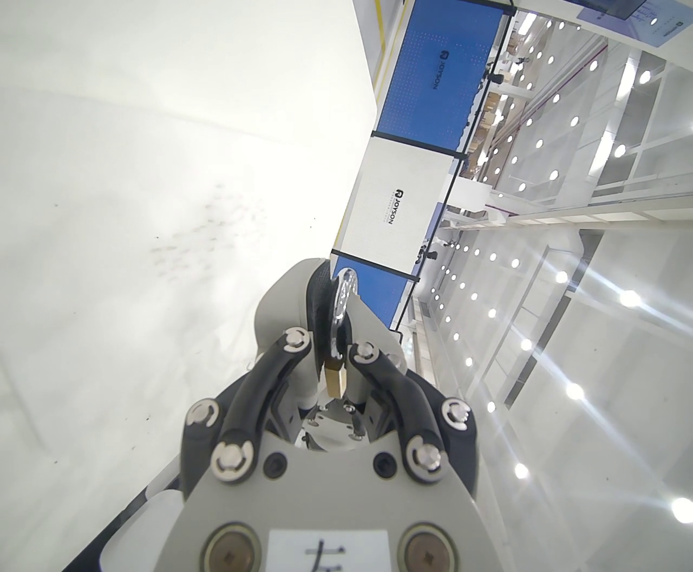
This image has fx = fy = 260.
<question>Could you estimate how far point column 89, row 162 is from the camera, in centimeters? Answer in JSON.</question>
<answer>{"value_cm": 11.8}</answer>
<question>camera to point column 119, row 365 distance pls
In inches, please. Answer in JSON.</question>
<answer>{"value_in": 7.1}</answer>
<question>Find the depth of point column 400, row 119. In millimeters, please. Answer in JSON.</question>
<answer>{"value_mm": 2688}</answer>
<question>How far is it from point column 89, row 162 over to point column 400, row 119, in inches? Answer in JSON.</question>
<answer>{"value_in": 125.6}</answer>
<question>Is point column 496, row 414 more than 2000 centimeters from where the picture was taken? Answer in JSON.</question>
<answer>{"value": false}</answer>
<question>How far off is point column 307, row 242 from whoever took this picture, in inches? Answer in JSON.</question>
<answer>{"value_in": 18.8}</answer>
